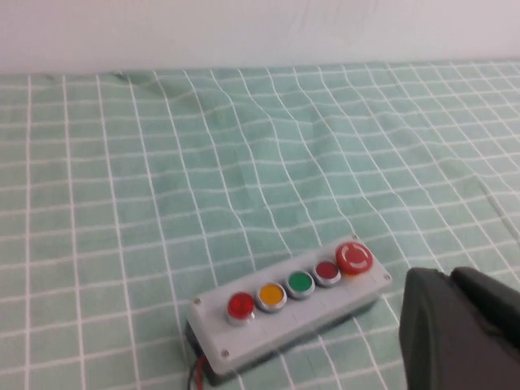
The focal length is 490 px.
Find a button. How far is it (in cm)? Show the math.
Location: (354, 259)
Edges: (335, 258), (372, 258)
Span in the image = 372 - 335 = 37 px
True span ≈ 3.7 cm
Depth = focal length * true span / span in the image = 490 * 3.7 / 37 = 49.0 cm
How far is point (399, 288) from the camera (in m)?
0.569
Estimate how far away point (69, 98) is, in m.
0.713
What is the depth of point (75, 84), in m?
0.735
